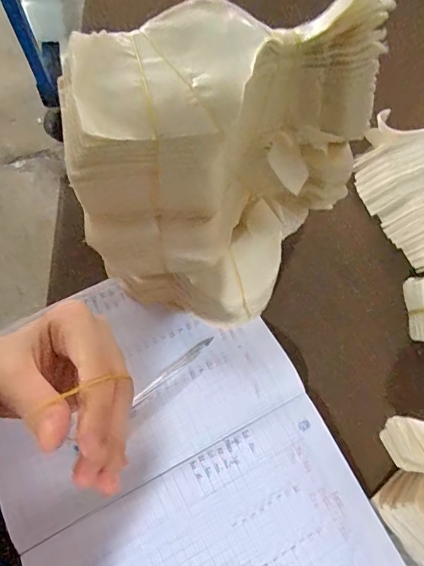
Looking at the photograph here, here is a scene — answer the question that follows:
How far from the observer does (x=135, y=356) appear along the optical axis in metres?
0.381

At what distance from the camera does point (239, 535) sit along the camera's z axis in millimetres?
332

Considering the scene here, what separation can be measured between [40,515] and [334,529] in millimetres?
228

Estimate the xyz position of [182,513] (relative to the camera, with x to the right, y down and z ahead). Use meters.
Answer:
(-0.023, 0.178, 0.334)

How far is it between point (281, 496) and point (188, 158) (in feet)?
0.870

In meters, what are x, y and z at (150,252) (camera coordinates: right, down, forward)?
(-0.042, -0.021, 0.303)

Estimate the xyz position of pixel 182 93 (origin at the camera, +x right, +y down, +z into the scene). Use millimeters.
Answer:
(-16, -100, 238)

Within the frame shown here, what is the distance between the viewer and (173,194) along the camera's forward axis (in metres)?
0.267

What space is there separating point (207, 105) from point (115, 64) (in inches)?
2.15

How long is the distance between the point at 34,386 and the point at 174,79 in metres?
0.175

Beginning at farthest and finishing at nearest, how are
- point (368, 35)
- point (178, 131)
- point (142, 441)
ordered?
point (142, 441), point (368, 35), point (178, 131)

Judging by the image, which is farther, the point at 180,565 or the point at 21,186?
the point at 21,186

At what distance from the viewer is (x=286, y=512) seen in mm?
339

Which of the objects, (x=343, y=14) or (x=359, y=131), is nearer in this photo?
(x=343, y=14)

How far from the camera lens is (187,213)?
280 millimetres

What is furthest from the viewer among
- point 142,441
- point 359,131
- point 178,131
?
point 142,441

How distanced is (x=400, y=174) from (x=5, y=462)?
0.425 metres

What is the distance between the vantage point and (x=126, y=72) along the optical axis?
0.241 meters

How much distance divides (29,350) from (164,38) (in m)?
0.189

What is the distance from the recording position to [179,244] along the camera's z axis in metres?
0.301

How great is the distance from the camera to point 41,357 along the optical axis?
22.4 cm

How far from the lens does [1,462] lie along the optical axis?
349 mm

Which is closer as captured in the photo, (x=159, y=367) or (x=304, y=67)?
(x=304, y=67)
